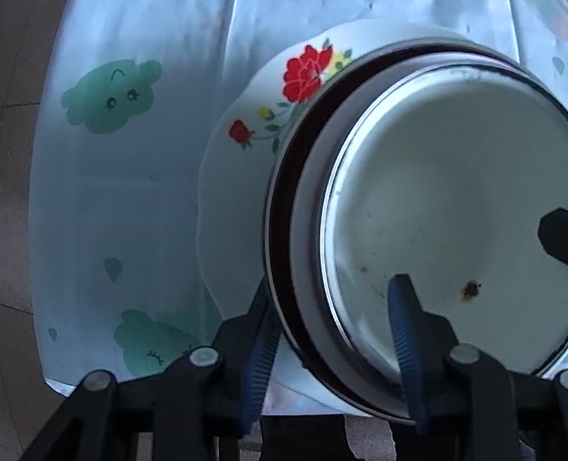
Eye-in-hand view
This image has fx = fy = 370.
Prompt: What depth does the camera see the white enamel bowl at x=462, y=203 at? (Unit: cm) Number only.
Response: 12.8

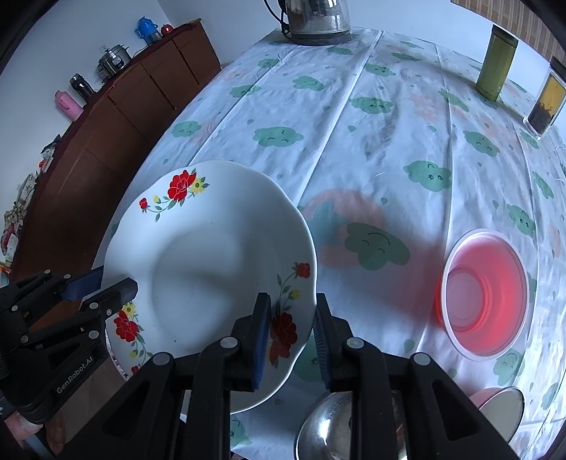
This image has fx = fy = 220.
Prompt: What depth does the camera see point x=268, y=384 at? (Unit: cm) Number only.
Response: 9.6

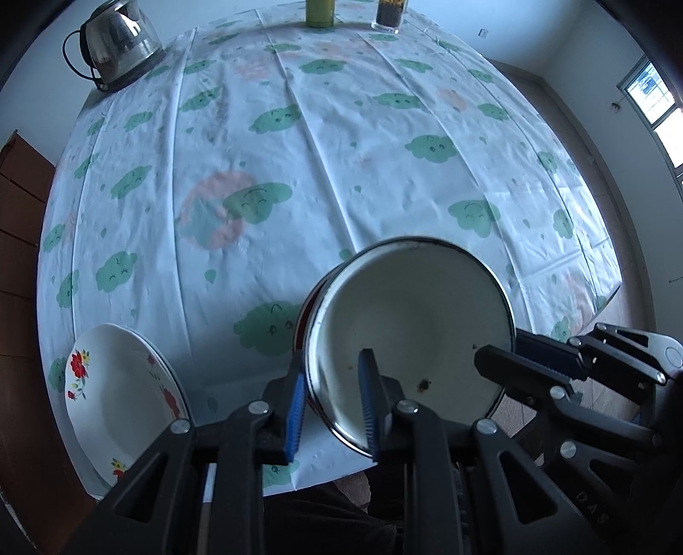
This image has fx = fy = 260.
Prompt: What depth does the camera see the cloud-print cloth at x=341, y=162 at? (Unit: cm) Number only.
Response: 24.8

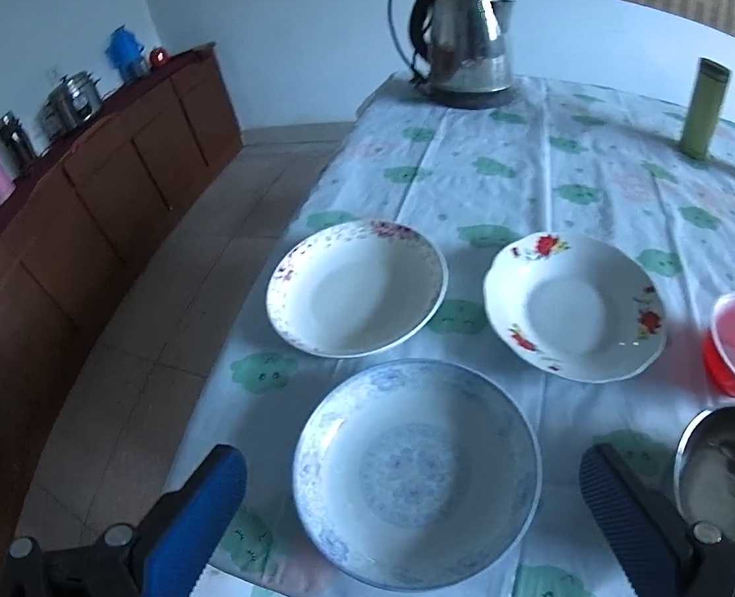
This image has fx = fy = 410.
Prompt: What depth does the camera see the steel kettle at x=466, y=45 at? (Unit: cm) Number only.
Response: 59.4

